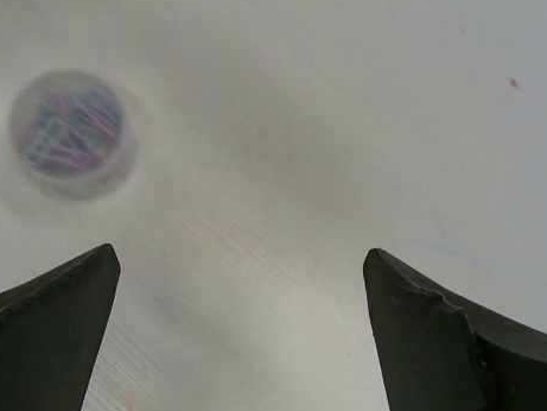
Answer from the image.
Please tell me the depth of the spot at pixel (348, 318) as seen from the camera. Roughly 29.9 cm.
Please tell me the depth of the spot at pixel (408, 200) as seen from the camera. Roughly 32.0 cm.
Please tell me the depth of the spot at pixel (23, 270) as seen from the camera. Roughly 26.8 cm.
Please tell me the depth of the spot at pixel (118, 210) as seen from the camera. Roughly 28.3 cm.
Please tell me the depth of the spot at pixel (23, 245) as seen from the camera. Roughly 27.0 cm.
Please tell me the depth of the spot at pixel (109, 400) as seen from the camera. Roughly 26.5 cm.
